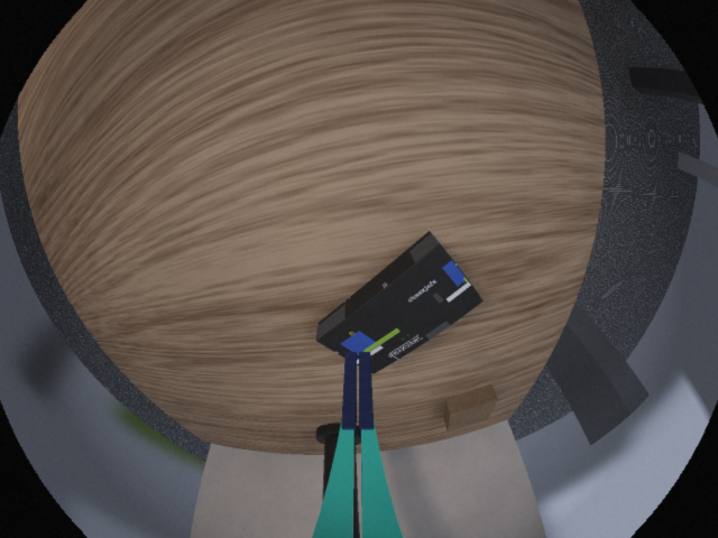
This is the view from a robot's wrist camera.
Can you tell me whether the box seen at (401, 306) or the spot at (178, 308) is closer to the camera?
the box seen at (401, 306)
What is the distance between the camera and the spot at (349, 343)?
approximately 20.7 cm
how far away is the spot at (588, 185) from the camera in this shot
approximately 15.7 cm
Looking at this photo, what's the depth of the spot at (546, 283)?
approximately 21.7 cm
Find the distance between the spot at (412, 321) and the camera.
approximately 19.6 cm
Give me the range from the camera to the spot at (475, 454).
approximately 41.6 cm
